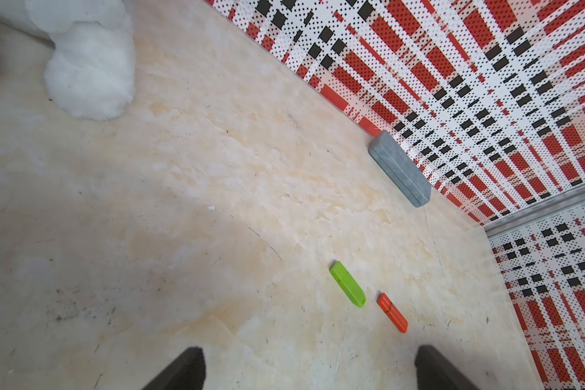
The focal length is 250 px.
The gripper's remaining advance to be level with the red drive at pixel (392, 311) is 18.4 cm.
Along the gripper's pointing direction, the green drive at pixel (347, 283) lies ahead of the fingertips by 17.6 cm.
The sideways correction needed to align the end effector with the green drive at pixel (347, 283) is 4.7 cm to the right.
Relative to my fingers, the red drive at pixel (392, 311) is on my right.
